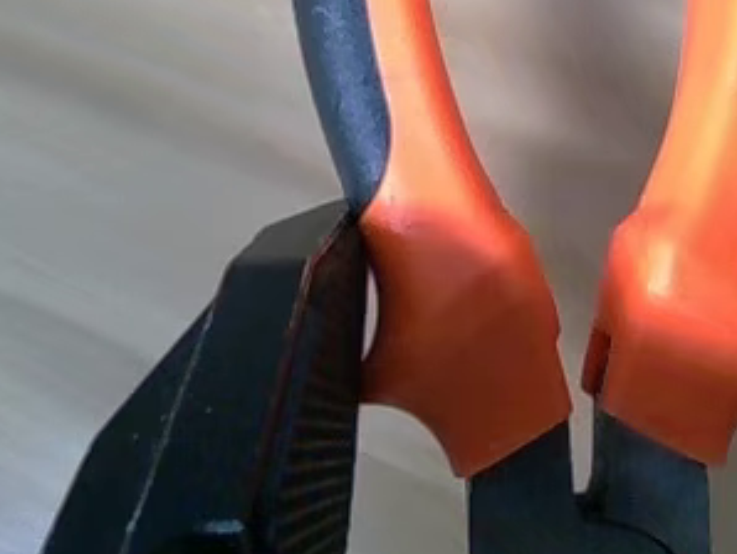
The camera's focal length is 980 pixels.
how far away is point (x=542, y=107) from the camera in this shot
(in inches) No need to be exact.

5 in

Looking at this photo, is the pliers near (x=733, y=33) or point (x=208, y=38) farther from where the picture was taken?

point (x=208, y=38)

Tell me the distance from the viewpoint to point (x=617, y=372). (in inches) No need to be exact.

3 in

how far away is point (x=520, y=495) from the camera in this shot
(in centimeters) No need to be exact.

9 cm

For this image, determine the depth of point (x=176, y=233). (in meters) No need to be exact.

0.14 m

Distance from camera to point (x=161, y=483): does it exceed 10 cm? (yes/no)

no

